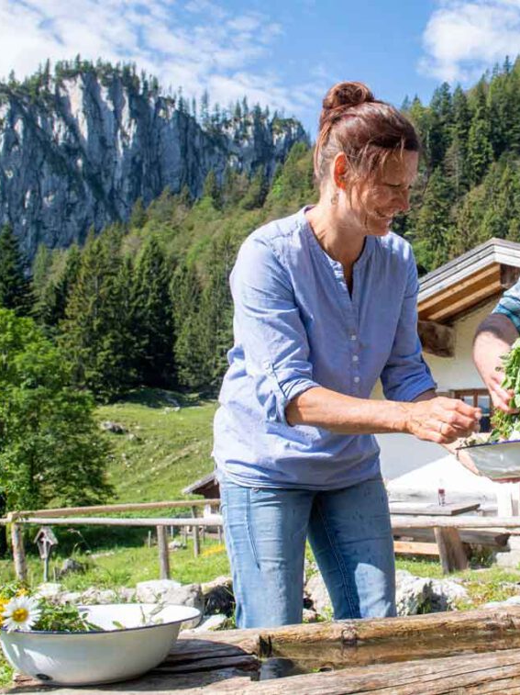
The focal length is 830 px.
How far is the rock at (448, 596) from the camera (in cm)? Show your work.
Endpoints: (432, 591), (468, 591)
Physical span ≈ 31.4 cm
Span in the image = 468 - 432 = 36 px
Distance from the camera = focal length × physical span / span in the image = 830 × 31.4 / 36 = 723.9 cm
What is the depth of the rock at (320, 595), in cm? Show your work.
Endpoints: (313, 574), (329, 617)
Physical span ≈ 39.9 cm
Span in the image = √((329 - 313)² + (617 - 574)²) = 46 px
Distance from the camera = focal length × physical span / span in the image = 830 × 39.9 / 46 = 719.9 cm
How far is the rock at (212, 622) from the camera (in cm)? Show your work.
Endpoints: (191, 628), (232, 622)
Physical span ≈ 32.3 cm
Span in the image = √((232 - 191)² + (628 - 622)²) = 41 px
Distance from the camera = focal length × physical span / span in the image = 830 × 32.3 / 41 = 653.9 cm
